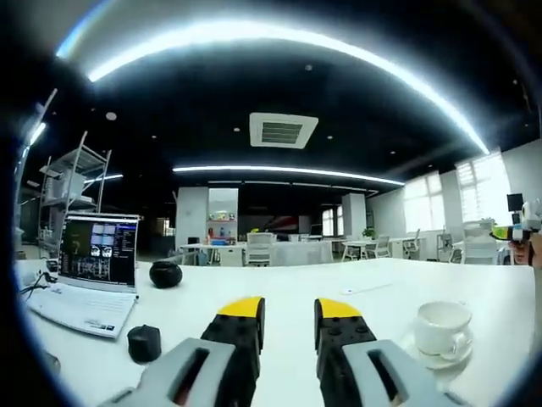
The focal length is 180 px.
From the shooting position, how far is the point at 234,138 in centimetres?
278.9

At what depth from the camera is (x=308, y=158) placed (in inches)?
143.16

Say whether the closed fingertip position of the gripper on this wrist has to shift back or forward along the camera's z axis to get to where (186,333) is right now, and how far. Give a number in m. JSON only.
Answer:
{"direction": "forward", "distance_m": 0.130}

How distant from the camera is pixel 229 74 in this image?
1450 mm

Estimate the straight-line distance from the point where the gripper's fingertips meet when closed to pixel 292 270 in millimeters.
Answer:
872

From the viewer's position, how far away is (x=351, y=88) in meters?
1.652

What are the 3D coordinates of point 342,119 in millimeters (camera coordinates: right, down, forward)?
(873, -1412, 2285)

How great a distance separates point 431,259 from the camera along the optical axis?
11.142 ft

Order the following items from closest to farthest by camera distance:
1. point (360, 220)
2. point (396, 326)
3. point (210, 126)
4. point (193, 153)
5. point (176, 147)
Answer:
point (396, 326)
point (210, 126)
point (176, 147)
point (193, 153)
point (360, 220)

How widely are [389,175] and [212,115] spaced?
4523 mm

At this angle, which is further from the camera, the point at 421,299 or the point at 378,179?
the point at 378,179

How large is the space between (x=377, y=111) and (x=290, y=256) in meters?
2.300

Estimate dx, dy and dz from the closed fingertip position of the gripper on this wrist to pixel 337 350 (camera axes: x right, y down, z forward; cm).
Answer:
(2.5, 0.5, -6.9)

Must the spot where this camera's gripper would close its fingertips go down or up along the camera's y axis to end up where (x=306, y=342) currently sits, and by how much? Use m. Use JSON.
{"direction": "down", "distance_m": 0.181}

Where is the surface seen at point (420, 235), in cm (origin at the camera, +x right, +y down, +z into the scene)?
(382.5, 56.5, 390.9)

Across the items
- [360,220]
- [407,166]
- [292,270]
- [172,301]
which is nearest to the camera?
[172,301]

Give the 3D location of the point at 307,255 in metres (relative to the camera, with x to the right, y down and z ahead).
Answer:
(0.170, 0.286, 1.232)

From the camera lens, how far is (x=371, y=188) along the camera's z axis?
5.212m

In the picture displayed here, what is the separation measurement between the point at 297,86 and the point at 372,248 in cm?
370.6

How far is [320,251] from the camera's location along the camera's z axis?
125.8 cm

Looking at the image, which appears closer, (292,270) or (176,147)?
(292,270)

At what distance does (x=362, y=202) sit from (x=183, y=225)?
578.9 centimetres

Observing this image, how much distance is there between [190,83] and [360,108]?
87.30 inches

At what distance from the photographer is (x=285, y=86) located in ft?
5.601

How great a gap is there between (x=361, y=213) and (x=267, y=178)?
318.1 cm

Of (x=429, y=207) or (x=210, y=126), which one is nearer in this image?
(x=210, y=126)

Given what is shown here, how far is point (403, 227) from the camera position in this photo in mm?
4516
